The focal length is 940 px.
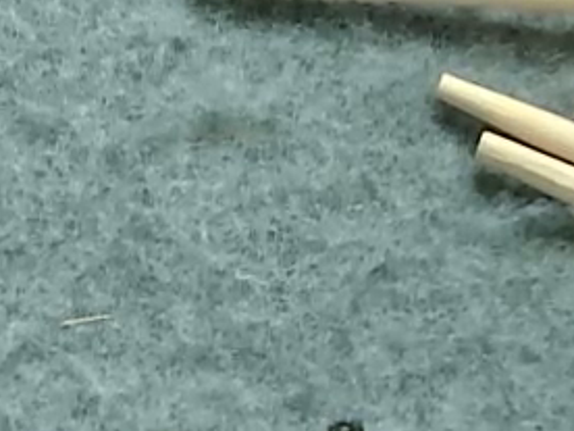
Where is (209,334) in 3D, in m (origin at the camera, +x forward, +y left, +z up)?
(0.143, 0.012, -0.018)

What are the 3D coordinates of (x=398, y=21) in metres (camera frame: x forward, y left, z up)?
(0.158, -0.018, 0.031)

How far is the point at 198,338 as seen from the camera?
0.470ft

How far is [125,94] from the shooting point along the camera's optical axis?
0.15m

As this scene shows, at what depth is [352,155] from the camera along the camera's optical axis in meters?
0.15

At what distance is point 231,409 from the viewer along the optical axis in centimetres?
14.0

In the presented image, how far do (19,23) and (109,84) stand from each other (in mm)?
19

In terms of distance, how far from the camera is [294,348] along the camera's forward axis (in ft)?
0.47

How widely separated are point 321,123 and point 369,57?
1.4 centimetres

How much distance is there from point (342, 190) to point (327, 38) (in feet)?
0.08

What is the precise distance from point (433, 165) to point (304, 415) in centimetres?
4.4

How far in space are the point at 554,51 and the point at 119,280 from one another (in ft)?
0.26

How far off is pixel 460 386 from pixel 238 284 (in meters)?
0.04

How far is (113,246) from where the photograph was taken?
147 mm

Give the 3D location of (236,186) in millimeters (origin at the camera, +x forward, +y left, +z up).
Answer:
(150, 8, 5)

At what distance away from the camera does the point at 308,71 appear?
156 mm

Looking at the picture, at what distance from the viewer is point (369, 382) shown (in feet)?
0.47

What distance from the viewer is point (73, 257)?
147mm
